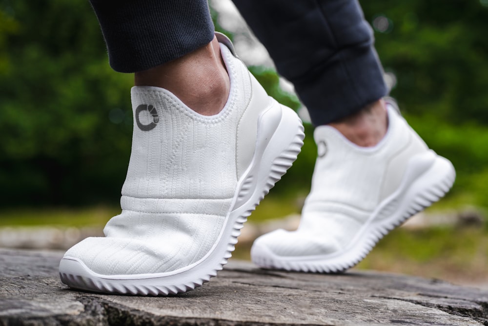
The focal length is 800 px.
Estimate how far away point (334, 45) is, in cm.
89.3
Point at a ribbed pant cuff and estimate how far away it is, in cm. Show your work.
Pixel: (342, 87)
Endpoints: (305, 105), (380, 66)
Apparent span = √((380 - 305)² + (105 - 66)²) = 85 px
Physical span ≈ 9.8 cm
Depth = focal length · physical span / apparent span = 800 · 9.8 / 85 = 92.2 cm
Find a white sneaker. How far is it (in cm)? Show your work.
Pixel: (188, 189)
Endpoints: (104, 291), (264, 91)
Apparent span = √((264 - 104)² + (291 - 91)²) = 256 px
Physical span ≈ 21.4 cm
Depth = focal length · physical span / apparent span = 800 · 21.4 / 256 = 66.9 cm
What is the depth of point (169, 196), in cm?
65.9
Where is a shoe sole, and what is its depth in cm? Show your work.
Pixel: (242, 205)
Endpoints: (119, 293), (303, 135)
Apparent span = √((303 - 119)² + (293 - 135)²) = 243 px
Physical span ≈ 21.0 cm
Depth = focal length · physical span / apparent span = 800 · 21.0 / 243 = 69.1 cm
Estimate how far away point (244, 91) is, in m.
0.726
